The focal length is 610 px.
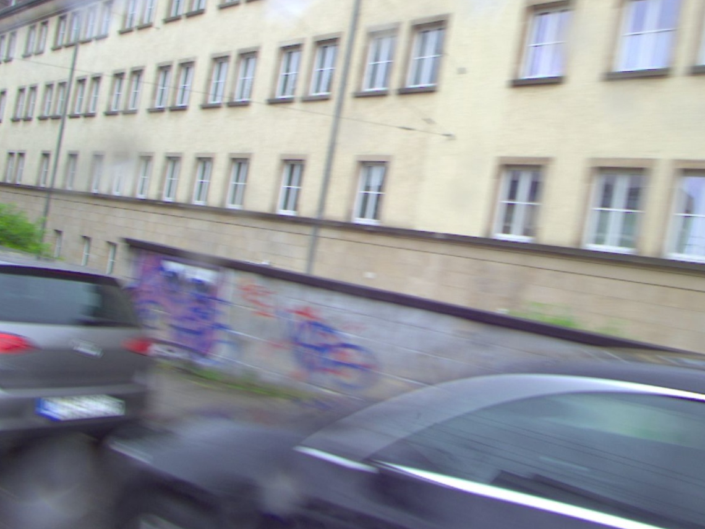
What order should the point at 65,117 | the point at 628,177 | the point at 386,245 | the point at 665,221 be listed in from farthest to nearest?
the point at 65,117, the point at 386,245, the point at 628,177, the point at 665,221

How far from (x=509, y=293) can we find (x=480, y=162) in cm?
343

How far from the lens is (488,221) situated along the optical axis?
15.0 m

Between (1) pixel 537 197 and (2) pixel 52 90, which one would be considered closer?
(1) pixel 537 197

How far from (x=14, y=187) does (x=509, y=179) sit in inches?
1318

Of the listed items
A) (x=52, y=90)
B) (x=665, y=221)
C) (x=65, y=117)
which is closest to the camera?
(x=665, y=221)

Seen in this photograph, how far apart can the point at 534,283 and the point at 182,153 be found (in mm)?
16921

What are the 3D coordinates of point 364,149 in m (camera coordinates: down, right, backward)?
(-3.29, 0.40, -18.41)

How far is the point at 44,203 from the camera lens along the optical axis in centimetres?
3510

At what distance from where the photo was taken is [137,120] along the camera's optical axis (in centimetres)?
2886

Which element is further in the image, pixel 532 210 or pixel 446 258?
pixel 532 210

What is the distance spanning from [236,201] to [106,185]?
9770 mm

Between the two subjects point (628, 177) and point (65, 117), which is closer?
point (628, 177)

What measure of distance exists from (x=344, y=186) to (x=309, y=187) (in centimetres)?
162

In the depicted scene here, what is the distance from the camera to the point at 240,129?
75.7 feet

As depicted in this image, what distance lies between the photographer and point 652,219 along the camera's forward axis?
12208 mm

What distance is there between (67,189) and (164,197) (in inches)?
398

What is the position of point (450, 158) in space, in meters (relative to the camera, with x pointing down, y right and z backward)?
(-2.69, 2.62, -16.11)

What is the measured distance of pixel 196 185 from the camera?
82.0ft

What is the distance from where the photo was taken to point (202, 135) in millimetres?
24845

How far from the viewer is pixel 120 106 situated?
30.5 m

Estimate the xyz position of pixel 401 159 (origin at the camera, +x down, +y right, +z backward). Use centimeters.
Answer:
(-283, 140, -1732)

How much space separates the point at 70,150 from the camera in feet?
110
